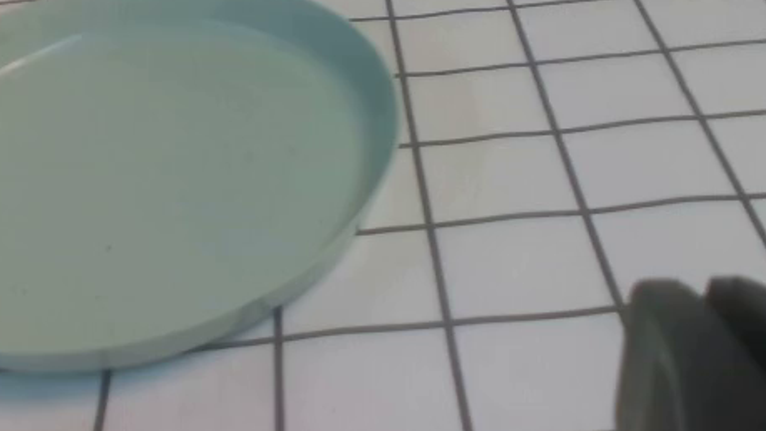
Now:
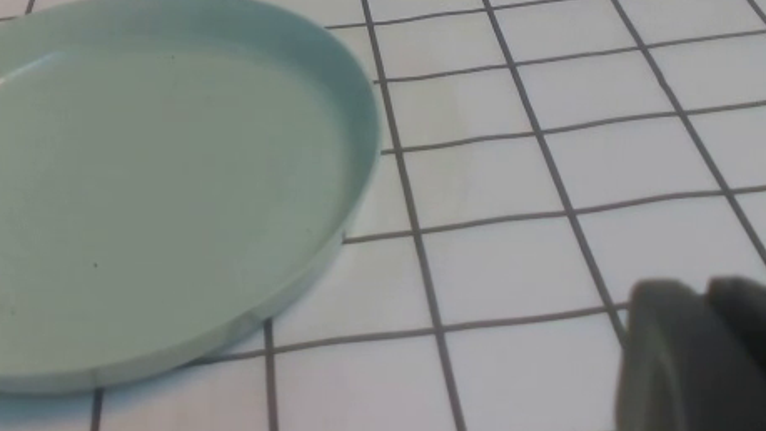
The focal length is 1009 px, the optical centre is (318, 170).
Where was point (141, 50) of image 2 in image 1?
[161, 36]
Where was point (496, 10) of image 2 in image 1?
[519, 9]
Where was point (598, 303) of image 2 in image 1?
[608, 302]
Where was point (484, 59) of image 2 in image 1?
[506, 57]
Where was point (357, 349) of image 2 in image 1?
[366, 341]
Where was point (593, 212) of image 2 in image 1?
[607, 213]
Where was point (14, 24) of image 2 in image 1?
[37, 5]
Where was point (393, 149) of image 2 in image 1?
[410, 143]
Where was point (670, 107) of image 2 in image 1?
[689, 111]
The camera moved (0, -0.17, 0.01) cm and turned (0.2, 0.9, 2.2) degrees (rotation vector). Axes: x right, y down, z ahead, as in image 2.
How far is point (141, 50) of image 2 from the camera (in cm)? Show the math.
Match in image 1: (161, 36)
Lens distortion: small
With the camera's turn undone = (161, 36) rotated by (-0.2, -0.9, -2.2) degrees = (140, 46)
Parallax in y = 46 - 50 = -4 px, too small to triangulate
Depth ≈ 40.8 cm
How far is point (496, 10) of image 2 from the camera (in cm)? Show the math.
Match in image 1: (519, 9)
Lens distortion: small
With the camera's turn undone = (519, 9) rotated by (-0.2, -0.9, -2.2) degrees = (496, 6)
Parallax in y = 6 - 10 = -4 px, too small to triangulate
Depth ≈ 40.9 cm
